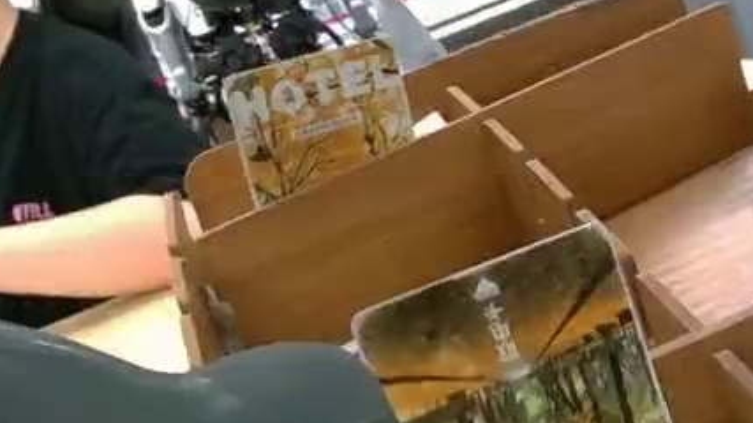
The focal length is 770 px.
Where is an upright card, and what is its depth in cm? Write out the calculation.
Position in the image: (316, 118)
Endpoints: (239, 142), (407, 93)
Size in pixels = √((407 − 239)² + (142 − 93)²) = 175 px
Actual size ≈ 5.4 cm
Distance = focal length × actual size / size in pixels = 770 × 5.4 / 175 = 23.8 cm
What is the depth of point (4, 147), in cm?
66.6
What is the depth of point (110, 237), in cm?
58.1
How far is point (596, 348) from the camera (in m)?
0.157
